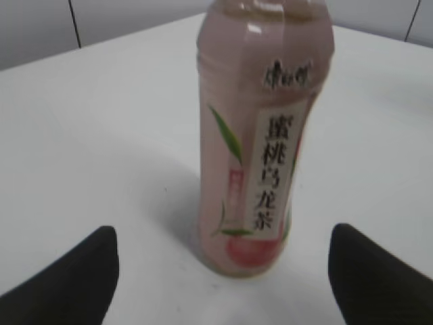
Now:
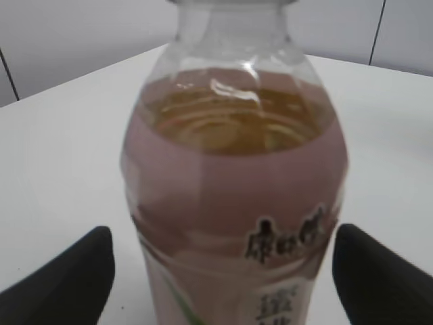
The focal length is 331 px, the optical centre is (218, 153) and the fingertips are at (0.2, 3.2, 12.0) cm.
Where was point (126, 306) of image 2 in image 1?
[169, 188]
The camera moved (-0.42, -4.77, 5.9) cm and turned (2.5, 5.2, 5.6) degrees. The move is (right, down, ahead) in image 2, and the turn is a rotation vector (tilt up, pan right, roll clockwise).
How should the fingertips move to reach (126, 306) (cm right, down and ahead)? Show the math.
Same point in image 1: (169, 188)
Lens distortion: small
Corrected for the turn = (169, 188) rotated by (-2.5, -5.2, -5.6) degrees = (142, 210)
Shift in y = 210 - 306 = -96 px
Pixels from centre = 210 - 153 = 57 px
Depth = (focal length × move down - pixels from centre × move ahead) / shift = (331 × (-4.77) - 57 × 5.9) / (-96) = (-1578.87 - 336.3) / (-96) = -1915.17 / (-96) = 19.9 cm
Right of the camera ≈ -5.5 cm
Down from the camera ≈ 9.1 cm
From the fingertips = (right, down, depth) - fingertips = (-5.5, 9.1, 19.9) - (0.2, 3.2, 12.0) = (-5.7, 5.9, 7.9) cm
Between the fingers? no
